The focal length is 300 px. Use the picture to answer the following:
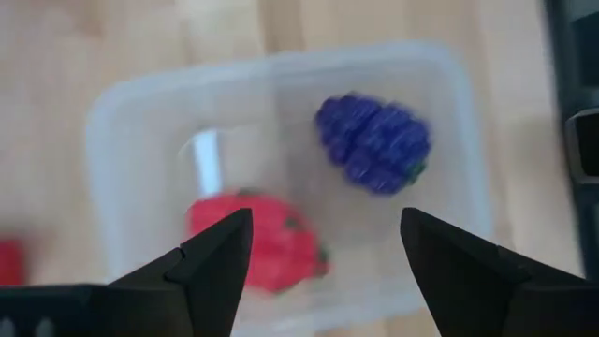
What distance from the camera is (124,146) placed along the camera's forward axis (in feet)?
0.588

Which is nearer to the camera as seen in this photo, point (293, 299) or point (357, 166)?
point (357, 166)

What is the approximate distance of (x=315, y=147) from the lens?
0.187m

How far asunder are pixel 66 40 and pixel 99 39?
0.019m

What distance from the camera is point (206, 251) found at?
72mm

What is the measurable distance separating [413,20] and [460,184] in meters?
0.109

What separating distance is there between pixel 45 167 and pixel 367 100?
0.188m

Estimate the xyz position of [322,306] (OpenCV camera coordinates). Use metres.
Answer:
(0.013, 0.083, 0.186)

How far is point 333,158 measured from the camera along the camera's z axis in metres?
0.161

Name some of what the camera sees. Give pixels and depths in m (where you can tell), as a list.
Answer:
- dark purple berry (374, 143): 0.144 m
- clear tupperware (282, 178)
- red strawberry (257, 238)

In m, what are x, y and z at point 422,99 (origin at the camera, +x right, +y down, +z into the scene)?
(0.076, -0.045, 0.192)

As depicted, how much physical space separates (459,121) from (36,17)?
26.4 cm

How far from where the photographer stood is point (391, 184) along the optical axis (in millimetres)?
147

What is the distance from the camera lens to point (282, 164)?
0.608ft

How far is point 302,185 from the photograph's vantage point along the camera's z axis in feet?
0.610

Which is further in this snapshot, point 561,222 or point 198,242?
point 561,222

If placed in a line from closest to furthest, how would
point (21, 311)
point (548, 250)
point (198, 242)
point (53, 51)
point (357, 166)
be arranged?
point (21, 311) < point (198, 242) < point (357, 166) < point (53, 51) < point (548, 250)

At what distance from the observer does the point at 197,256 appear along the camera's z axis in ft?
0.227
